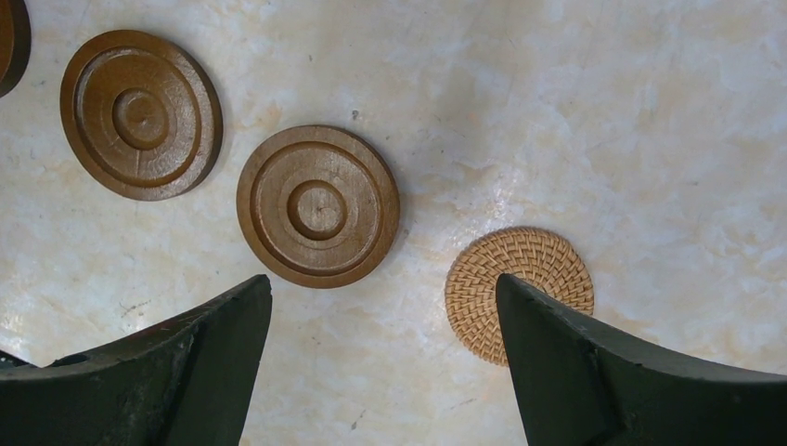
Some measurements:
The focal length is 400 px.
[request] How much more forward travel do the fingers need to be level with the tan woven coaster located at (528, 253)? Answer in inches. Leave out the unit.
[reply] 3.0
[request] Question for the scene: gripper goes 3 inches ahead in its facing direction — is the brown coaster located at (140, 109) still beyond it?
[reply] Yep
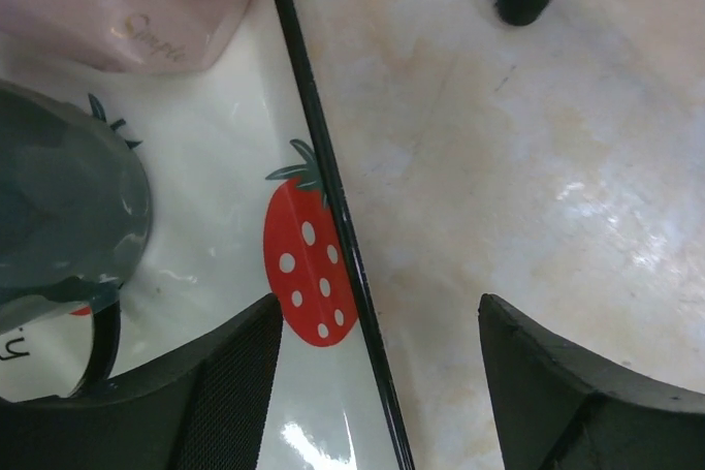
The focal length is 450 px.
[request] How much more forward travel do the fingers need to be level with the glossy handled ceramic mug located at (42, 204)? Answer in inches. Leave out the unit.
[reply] 0.5
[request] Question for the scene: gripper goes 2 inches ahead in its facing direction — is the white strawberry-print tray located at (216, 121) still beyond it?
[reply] Yep
